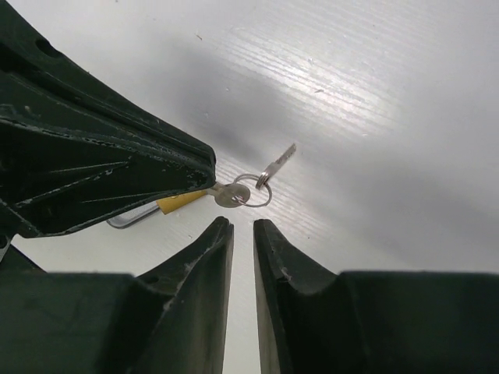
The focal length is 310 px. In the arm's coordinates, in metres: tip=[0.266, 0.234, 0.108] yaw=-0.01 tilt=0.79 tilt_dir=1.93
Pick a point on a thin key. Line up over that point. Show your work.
Thin key: at (270, 171)
Going straight down, the gripper lands at: (287, 191)
Offset right in the picture ≈ -0.013 m
Offset up in the picture ≈ 0.016 m
Picture right, in the arm's axes = (cos(yaw), sin(yaw)) = (cos(-0.01), sin(-0.01)) = (1.000, -0.010)
Picture up, in the arm's axes = (-sin(yaw), cos(yaw)) = (0.010, 1.000)
Move = offset right × picture right + offset up × picture up = -0.013 × (1.000, -0.010) + 0.016 × (0.010, 1.000) = (-0.013, 0.016) m
Target = tip + move = (0.266, 0.234) + (-0.013, 0.016) = (0.253, 0.250) m
Length of the move = √((-0.013)² + 0.016²) = 0.021 m
Lined up before moving (within 0.02 m)? 0.021 ≥ 0.02, so no
